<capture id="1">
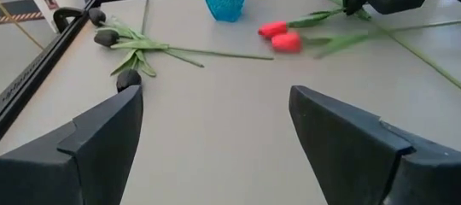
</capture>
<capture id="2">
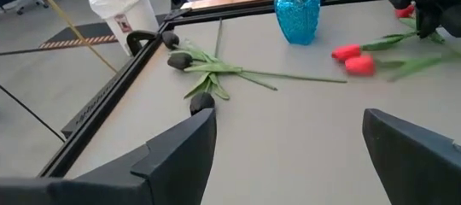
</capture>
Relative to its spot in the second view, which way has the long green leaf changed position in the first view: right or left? left
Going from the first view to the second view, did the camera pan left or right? left
